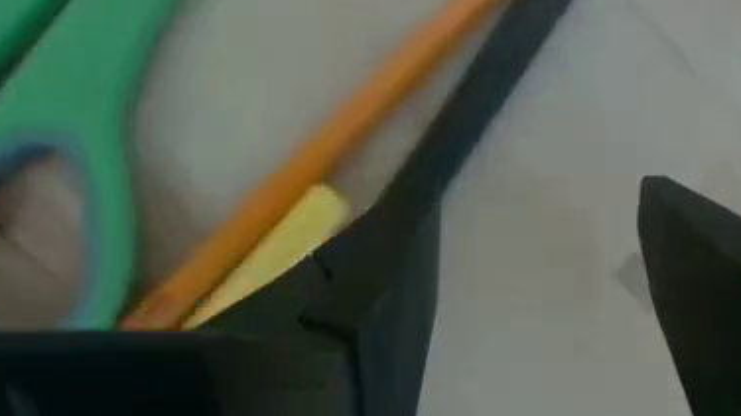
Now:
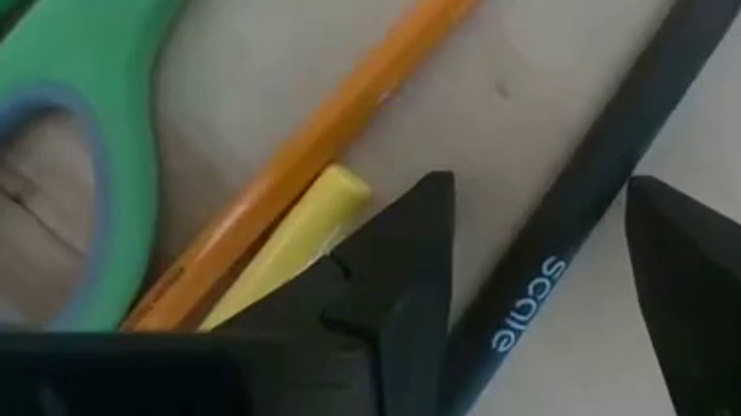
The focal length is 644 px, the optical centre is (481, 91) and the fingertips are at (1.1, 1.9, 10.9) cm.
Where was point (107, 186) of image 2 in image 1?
[93, 216]
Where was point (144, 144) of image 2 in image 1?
[124, 179]
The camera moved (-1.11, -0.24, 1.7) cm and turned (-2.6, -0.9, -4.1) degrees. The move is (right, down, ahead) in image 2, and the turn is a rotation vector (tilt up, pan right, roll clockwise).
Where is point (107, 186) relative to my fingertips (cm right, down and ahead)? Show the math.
Match in image 1: (93, 216)
Lens distortion: small
With the camera's turn undone = (93, 216) rotated by (2.6, 0.9, 4.1) degrees = (102, 158)
Shift in y = 158 − 186 = -28 px
Pixels from centre = 158 − 91 = 67 px
Depth = (focal length × move down − pixels from centre × move ahead) ÷ shift = (644 × (-0.24) − 67 × 1.7) ÷ (-28) = (-154.56 − 113.9) ÷ (-28) = -268.46 ÷ (-28) = 9.6 cm
Right of the camera = (x − centre x) × depth ÷ focal length = (107 − 481) × 9.6 ÷ 644 = -5.6 cm
Down from the camera = (y − centre y) × depth ÷ focal length = (186 − 91) × 9.6 ÷ 644 = 1.4 cm
From the fingertips = (right, down, depth) − fingertips = (-5.6, 1.4, 9.6) − (1.1, 1.9, 10.9) = (-6.7, -0.5, -1.3) cm
Between the fingers? no
